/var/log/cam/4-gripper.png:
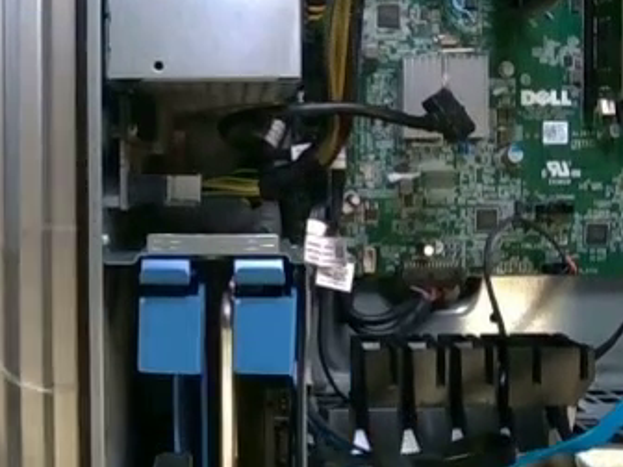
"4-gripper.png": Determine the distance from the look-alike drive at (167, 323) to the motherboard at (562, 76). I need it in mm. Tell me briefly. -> Estimated: 261 mm.
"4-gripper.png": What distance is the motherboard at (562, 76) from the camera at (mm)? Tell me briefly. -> Looks like 396 mm.
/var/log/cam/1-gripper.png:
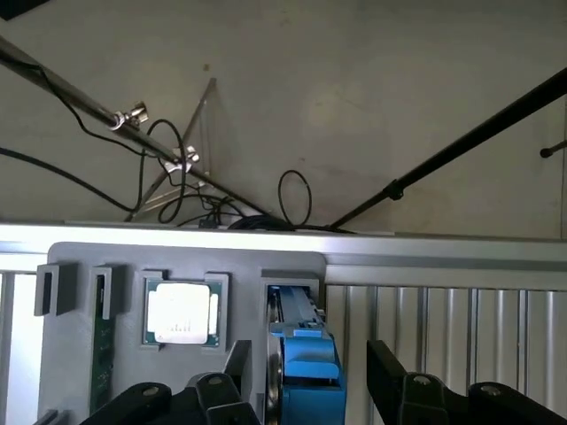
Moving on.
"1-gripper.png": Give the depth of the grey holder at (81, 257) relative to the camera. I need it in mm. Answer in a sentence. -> It's roughly 258 mm from the lens.
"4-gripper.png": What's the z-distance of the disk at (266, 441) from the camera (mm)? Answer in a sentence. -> The disk at (266, 441) sits about 258 mm away.
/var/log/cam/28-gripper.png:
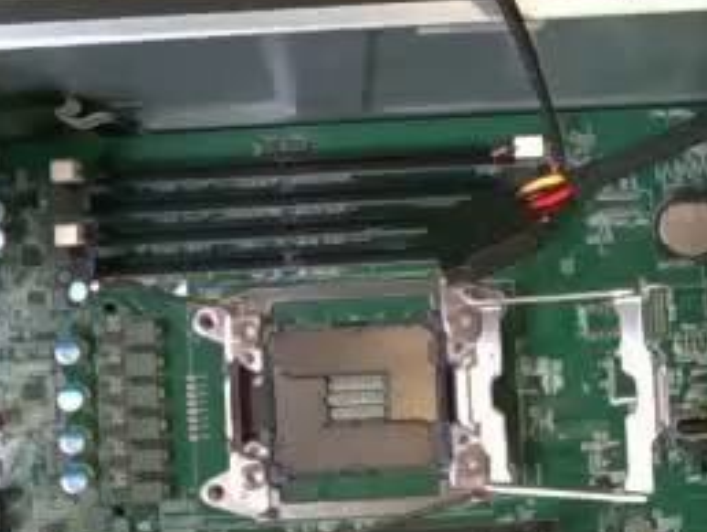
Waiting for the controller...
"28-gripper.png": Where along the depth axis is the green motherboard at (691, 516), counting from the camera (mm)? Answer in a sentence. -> It's about 358 mm away.
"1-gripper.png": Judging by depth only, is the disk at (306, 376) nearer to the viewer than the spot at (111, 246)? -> yes
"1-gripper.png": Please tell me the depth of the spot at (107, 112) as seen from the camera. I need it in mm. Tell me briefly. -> Somewhere near 416 mm.
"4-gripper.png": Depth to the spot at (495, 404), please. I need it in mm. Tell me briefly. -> Approximately 328 mm.
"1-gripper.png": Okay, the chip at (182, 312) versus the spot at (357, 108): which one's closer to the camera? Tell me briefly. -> Should be the chip at (182, 312).
